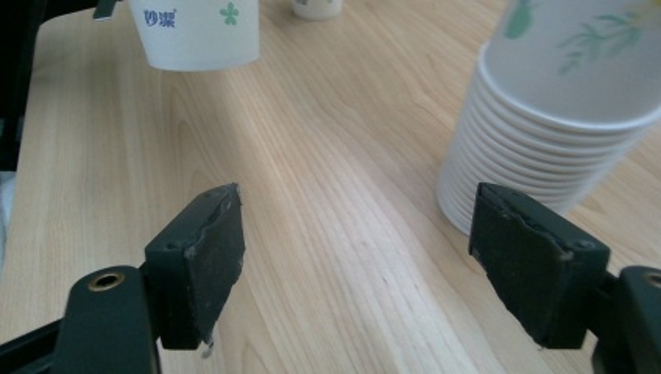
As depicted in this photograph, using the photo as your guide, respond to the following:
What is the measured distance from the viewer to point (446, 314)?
17.7 centimetres

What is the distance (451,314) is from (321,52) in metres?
0.26

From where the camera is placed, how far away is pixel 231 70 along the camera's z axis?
0.32 m

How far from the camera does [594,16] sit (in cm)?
10.2

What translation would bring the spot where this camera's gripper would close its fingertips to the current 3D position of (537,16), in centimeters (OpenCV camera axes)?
(6.2, -6.5, 0.3)

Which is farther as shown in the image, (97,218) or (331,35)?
(331,35)

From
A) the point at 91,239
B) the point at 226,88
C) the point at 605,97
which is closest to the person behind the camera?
the point at 605,97

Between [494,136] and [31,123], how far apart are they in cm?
35.8

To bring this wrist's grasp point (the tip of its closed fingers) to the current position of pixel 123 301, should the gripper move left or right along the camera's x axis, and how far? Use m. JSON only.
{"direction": "left", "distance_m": 0.045}

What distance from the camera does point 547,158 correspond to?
0.14 metres

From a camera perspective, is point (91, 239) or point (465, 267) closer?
point (465, 267)

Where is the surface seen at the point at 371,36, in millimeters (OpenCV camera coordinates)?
(42, -150, 337)

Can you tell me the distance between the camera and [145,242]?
0.699 feet

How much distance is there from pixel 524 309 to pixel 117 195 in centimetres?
25.2

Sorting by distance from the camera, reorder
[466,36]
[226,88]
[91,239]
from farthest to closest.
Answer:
[466,36]
[226,88]
[91,239]

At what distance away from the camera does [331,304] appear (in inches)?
7.23

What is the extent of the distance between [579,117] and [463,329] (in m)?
0.11

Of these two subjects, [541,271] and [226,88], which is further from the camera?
[226,88]

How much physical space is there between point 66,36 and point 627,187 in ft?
1.75

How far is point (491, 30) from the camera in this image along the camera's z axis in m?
0.33

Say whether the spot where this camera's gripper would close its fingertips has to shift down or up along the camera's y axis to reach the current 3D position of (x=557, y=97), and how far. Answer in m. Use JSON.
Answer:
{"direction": "up", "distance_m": 0.039}

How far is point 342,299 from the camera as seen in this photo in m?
0.18

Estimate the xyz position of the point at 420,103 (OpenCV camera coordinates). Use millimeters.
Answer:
(73, -68, 275)

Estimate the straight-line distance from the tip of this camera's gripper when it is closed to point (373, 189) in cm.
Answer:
11.7

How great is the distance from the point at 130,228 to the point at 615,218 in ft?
1.00

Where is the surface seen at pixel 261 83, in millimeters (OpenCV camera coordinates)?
(-61, -92, 302)

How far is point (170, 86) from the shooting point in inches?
12.06
